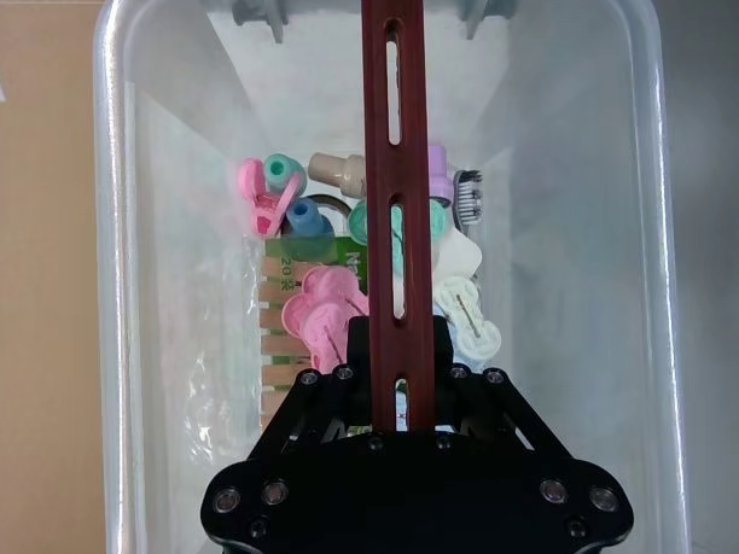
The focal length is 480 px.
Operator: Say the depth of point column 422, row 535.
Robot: Roughly 9.9 cm from the viewpoint.
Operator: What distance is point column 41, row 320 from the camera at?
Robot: Point column 41, row 320 sits about 42.8 cm away.
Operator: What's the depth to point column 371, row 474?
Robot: Point column 371, row 474 sits about 11.3 cm away.
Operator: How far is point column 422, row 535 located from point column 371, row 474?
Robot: Just about 1.9 cm.
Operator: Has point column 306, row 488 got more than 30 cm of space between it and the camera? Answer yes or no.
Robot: no
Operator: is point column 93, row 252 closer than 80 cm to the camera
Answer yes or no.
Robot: yes
